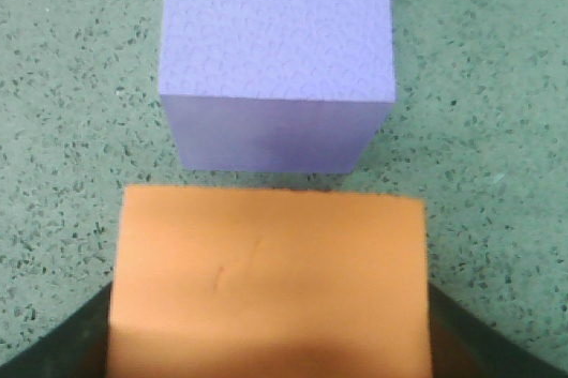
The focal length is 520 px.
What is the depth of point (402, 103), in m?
0.20
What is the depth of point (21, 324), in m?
0.17
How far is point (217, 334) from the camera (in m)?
0.09
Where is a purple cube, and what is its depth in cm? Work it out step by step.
Position in the image: (278, 80)
Opposite edges: (160, 65), (392, 65)
Span in the image = 392 - 160 = 232 px
Actual span ≈ 6.0 cm
Depth = focal length × actual span / span in the image = 520 × 6.0 / 232 = 13.4 cm
